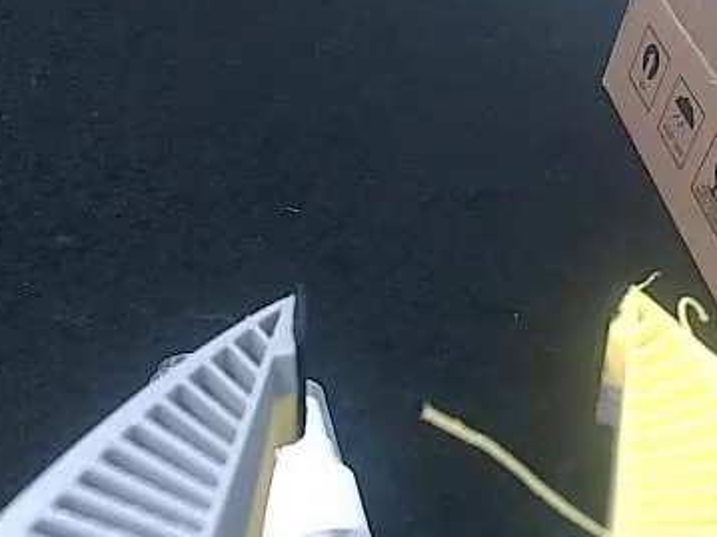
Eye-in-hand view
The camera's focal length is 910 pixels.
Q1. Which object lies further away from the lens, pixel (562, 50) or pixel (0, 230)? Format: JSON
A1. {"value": "pixel (562, 50)"}

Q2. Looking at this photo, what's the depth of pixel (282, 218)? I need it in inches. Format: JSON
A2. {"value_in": 11}

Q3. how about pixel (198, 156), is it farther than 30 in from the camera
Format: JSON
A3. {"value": false}

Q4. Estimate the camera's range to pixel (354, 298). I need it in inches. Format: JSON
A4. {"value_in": 11}

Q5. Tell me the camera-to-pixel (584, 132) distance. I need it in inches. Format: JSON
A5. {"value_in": 13}

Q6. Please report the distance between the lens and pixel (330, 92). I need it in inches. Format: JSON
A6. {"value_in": 13}

